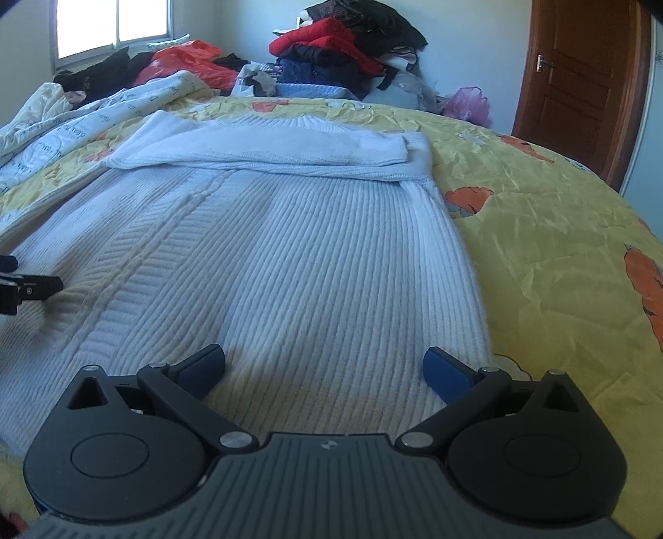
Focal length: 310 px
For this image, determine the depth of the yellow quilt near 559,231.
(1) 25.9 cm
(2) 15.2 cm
1
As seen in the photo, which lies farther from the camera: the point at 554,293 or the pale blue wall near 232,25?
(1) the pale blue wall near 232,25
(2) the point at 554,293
1
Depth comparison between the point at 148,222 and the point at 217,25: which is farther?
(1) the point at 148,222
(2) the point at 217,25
2
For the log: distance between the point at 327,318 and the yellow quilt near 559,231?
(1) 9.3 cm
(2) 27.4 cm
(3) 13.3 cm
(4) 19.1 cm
2
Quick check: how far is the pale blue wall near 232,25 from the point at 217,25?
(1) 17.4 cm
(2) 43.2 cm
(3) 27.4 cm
1
